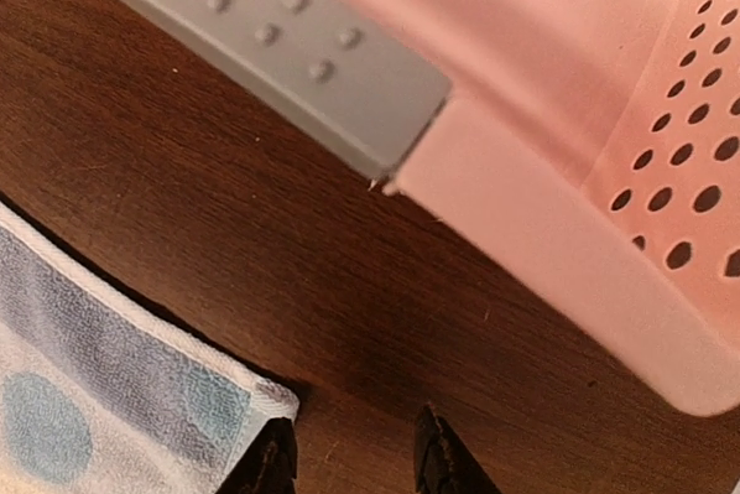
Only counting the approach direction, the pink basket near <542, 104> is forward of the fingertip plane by 6 centimeters.
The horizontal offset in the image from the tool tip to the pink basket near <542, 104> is 6 centimeters to the right.
